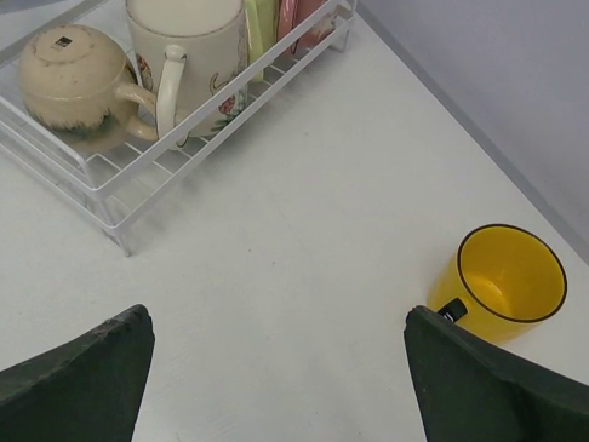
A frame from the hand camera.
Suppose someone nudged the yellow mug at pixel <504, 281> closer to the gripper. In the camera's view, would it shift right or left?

Left.

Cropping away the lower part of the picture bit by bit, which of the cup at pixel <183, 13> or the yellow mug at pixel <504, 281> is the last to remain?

The cup.

